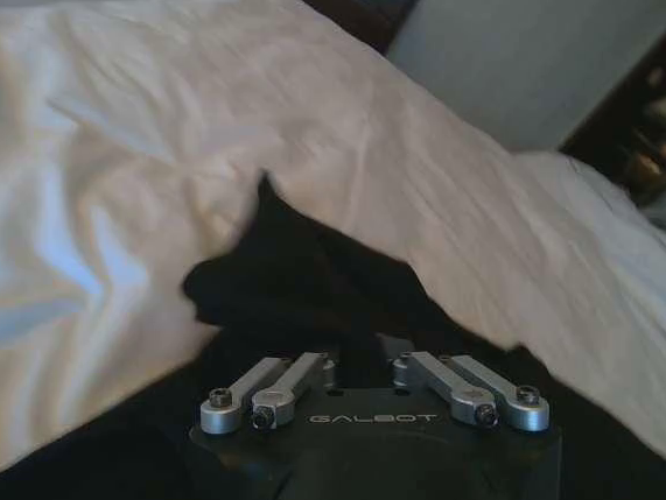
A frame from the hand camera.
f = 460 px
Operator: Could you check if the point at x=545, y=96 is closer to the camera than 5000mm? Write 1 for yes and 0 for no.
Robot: 1
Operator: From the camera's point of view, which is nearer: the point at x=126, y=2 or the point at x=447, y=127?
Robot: the point at x=126, y=2
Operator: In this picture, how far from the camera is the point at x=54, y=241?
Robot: ~255mm
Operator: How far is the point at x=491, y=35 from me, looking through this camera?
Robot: ~3083mm
